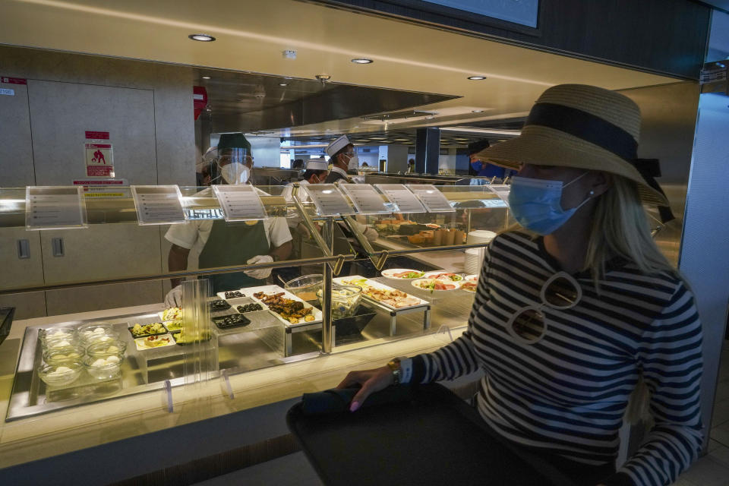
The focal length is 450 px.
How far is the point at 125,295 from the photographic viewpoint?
10.2ft

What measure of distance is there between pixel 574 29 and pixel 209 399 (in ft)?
6.79

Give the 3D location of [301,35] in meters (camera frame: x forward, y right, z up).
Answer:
(1.75, -0.24, 0.81)

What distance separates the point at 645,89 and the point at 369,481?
2661mm

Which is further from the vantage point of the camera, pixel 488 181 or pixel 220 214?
pixel 488 181

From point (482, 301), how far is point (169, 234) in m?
1.33

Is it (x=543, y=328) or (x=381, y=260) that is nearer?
(x=543, y=328)

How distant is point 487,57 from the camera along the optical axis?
2057mm

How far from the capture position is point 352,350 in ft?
6.66

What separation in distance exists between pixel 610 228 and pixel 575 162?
0.64 ft

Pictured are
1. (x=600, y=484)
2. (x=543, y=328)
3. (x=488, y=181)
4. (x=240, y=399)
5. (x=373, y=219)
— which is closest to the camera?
(x=600, y=484)

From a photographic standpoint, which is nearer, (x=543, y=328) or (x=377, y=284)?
(x=543, y=328)

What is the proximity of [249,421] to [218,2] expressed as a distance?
4.64 feet

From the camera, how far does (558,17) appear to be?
1824 millimetres

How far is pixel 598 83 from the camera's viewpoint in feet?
8.61

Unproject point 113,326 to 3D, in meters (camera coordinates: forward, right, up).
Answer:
(1.96, -1.10, -0.36)

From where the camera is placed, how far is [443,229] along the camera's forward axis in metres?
2.52

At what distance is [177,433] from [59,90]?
3.27 metres

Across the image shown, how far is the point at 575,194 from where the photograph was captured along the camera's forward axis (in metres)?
1.12

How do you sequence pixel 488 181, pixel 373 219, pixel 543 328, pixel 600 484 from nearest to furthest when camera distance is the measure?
pixel 600 484 → pixel 543 328 → pixel 373 219 → pixel 488 181

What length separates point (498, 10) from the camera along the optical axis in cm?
167

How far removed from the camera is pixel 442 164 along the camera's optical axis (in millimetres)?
25250

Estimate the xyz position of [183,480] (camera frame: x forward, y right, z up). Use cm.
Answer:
(164, -66, -87)
